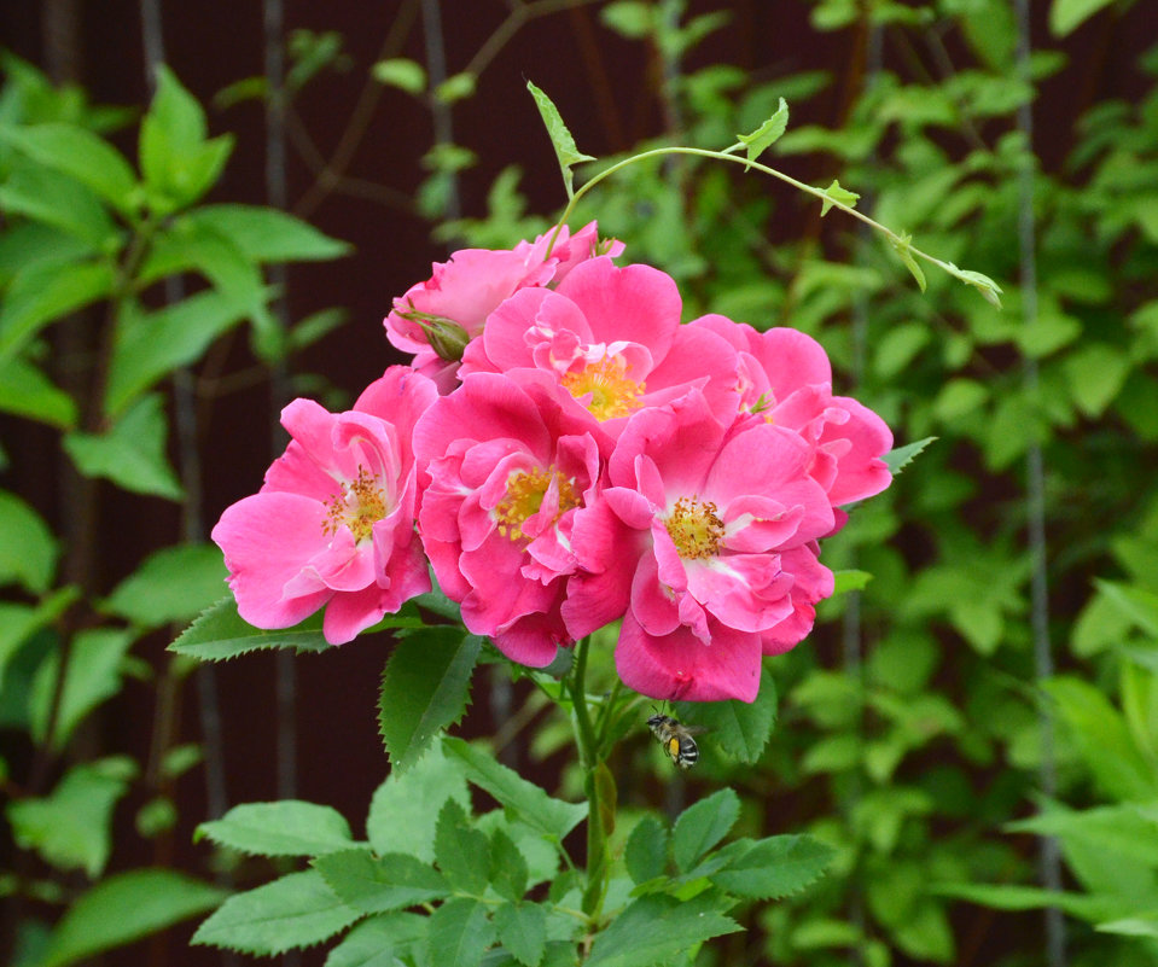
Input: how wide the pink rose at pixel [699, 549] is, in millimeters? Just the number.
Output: 57
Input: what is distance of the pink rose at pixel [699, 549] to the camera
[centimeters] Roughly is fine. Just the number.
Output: 36
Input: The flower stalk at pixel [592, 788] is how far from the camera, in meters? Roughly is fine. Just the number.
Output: 0.40
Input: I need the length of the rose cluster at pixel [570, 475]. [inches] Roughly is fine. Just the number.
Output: 5
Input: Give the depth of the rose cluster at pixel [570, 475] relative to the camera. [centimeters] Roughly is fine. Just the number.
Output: 36
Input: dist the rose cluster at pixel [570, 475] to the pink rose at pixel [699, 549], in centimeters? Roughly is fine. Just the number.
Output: 3
